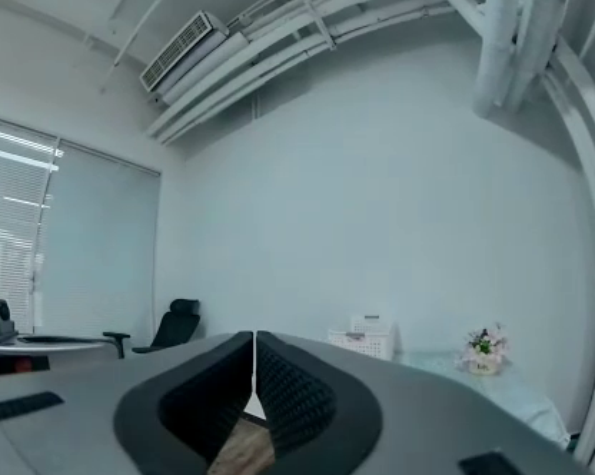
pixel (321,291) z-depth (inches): 53
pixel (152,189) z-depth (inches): 71
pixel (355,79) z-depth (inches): 54
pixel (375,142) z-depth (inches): 51
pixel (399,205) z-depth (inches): 47
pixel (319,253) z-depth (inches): 55
